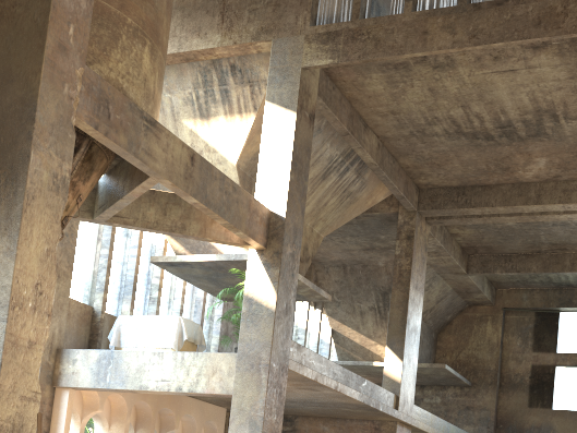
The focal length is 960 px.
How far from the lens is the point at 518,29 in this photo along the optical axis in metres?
15.3

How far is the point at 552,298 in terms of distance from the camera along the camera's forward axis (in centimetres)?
3027

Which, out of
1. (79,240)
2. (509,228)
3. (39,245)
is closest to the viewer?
(39,245)

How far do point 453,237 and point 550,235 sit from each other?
2505 millimetres

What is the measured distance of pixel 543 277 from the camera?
96.1ft

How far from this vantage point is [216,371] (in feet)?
52.3

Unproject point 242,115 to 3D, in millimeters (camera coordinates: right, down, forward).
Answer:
(-844, -1795, 18111)

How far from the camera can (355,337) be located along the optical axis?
29.3 metres

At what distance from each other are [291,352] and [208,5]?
6296mm

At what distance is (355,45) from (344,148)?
14.4 ft

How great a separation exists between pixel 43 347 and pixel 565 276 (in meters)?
22.4

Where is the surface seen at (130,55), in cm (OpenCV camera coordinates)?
(-200, -199, 1266)

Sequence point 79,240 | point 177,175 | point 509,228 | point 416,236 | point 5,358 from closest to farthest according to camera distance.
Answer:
point 5,358 → point 177,175 → point 416,236 → point 509,228 → point 79,240

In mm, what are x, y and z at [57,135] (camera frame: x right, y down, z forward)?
(-2269, -777, 9644)

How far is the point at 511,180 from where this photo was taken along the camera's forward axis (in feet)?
72.7

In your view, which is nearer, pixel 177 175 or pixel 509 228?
pixel 177 175

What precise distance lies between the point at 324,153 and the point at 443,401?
1326 cm

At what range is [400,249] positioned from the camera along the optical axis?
22868 millimetres

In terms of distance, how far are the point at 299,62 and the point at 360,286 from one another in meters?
12.6

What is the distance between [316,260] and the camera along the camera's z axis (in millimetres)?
27882

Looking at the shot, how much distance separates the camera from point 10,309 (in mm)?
8810

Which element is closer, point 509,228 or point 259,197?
point 259,197

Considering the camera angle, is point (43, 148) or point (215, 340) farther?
point (215, 340)
